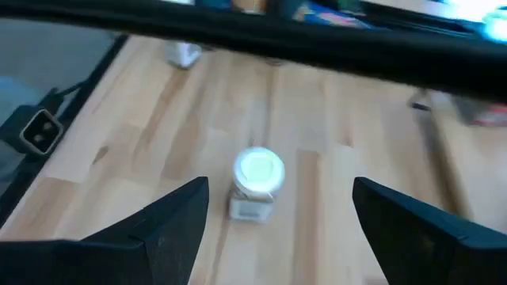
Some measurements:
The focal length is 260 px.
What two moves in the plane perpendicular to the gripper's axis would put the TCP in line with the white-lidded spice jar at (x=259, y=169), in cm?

Move 1.0 cm left and 4.7 cm down.

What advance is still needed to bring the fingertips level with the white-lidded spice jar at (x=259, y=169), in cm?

11.4 cm in the pointing direction.

